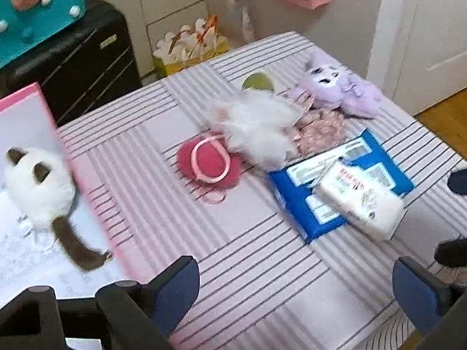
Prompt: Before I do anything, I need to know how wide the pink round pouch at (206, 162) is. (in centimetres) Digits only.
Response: 6.4

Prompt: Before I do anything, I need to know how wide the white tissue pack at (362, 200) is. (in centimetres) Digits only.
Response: 4.7

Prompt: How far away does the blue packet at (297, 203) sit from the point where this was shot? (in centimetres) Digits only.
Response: 36.1

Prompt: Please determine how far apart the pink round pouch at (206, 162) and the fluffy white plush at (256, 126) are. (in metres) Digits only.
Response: 0.059

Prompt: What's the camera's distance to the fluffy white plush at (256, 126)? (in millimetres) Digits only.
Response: 356

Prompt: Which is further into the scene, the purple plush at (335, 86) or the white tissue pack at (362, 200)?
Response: purple plush

